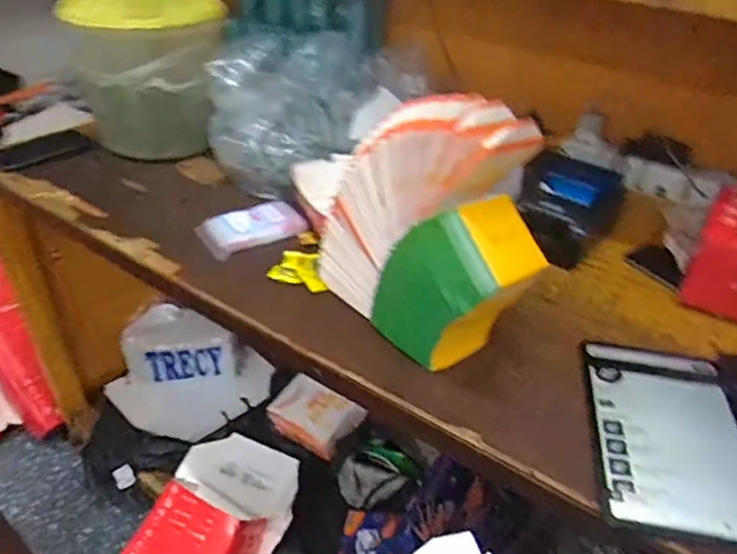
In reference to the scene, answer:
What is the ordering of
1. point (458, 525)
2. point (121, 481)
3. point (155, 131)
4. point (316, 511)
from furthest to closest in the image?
point (121, 481) > point (316, 511) > point (155, 131) > point (458, 525)

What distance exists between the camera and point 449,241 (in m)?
0.559

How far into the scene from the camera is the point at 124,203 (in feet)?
3.684

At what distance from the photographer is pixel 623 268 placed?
827 mm

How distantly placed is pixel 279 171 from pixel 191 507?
632 millimetres

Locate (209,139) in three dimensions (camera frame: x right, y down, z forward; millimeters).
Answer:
(-288, -250, 1062)

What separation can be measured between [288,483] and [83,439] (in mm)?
555

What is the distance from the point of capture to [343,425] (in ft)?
3.961

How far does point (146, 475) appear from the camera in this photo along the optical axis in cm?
132.1

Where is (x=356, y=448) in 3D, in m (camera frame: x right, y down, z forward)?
(-0.025, 0.352, 1.191)

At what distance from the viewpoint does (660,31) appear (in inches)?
30.82

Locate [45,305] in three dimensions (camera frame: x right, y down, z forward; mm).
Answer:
(-684, 60, 1259)

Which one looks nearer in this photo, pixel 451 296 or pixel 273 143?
pixel 451 296

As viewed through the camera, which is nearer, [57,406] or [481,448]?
[481,448]

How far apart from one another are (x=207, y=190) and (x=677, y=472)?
854 millimetres

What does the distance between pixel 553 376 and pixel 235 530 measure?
0.706m

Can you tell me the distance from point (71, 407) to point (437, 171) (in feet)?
3.951

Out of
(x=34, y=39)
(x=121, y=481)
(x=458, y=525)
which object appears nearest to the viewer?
(x=458, y=525)

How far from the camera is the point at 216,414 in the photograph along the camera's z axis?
1.444 metres

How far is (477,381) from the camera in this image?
663 millimetres

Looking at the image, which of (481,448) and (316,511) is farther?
(316,511)

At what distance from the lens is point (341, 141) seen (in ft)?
3.325

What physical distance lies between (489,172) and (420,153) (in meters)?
0.073
